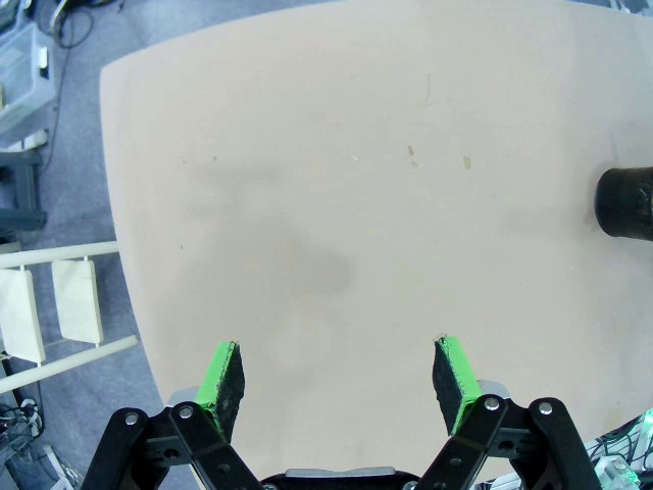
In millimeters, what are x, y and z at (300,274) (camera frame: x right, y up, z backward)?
(-25, -23, -358)

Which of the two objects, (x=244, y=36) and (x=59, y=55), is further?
(x=59, y=55)

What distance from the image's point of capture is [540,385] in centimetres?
37.1

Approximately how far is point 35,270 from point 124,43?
993mm

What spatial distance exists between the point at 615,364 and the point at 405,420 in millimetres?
298

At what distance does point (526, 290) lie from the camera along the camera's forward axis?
1.165ft

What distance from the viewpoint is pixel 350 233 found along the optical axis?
0.351 meters

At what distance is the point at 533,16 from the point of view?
31.3 centimetres

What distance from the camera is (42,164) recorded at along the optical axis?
1.180 m

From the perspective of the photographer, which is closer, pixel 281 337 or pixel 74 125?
pixel 281 337

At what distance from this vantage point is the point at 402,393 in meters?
0.373

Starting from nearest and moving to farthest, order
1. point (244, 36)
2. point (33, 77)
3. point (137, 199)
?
point (244, 36) < point (137, 199) < point (33, 77)

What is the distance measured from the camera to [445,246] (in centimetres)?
35.1

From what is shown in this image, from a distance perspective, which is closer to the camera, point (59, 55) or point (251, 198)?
point (251, 198)

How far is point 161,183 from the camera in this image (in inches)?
13.75

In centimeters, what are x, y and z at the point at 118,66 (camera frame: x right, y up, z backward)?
(-23.1, 20.4, -33.2)

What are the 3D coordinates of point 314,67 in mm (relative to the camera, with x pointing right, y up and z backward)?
(-11, 177, -331)

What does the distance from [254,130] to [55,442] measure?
200.5cm

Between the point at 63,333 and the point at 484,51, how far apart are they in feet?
4.898

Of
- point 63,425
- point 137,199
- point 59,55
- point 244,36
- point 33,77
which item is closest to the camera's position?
point 244,36

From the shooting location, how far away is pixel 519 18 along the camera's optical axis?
31.5cm

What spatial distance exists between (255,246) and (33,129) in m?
1.519

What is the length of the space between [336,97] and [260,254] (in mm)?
169
